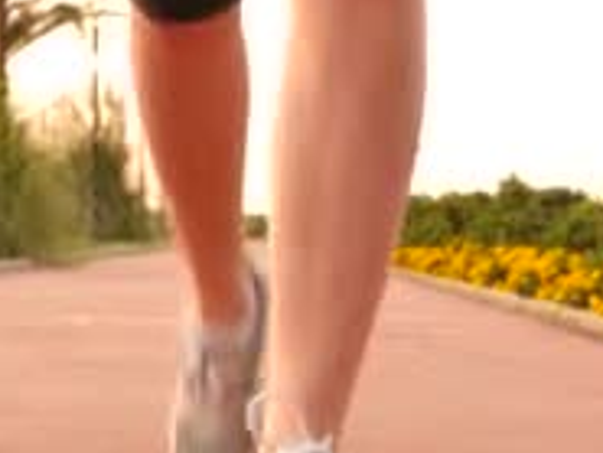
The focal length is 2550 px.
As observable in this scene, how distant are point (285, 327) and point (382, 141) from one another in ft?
0.87

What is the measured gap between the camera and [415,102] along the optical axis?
315 cm

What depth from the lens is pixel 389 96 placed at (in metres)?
3.11

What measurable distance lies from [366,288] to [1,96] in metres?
25.3

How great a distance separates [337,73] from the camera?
10.1 ft

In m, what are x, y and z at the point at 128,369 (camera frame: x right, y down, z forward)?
(-0.69, 0.58, 10.23)

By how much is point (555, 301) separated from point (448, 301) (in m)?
3.08

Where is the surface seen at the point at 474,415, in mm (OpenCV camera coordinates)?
(544, 596, 8048)

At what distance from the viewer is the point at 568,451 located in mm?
6797

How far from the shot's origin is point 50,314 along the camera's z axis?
15664mm

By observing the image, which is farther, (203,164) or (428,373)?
(428,373)

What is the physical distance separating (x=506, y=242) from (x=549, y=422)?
82.0 feet

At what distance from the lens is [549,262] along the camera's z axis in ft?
70.4

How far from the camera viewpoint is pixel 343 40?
3.09 m

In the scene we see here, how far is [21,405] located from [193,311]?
14.9ft

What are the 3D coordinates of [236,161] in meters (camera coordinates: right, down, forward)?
(-0.09, -0.09, 3.54)

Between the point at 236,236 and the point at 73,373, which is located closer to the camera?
the point at 236,236

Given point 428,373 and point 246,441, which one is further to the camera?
point 428,373

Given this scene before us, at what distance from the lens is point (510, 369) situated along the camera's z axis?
10.9m

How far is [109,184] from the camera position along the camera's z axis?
185 feet

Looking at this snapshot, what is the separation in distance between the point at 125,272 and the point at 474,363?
17.2 m
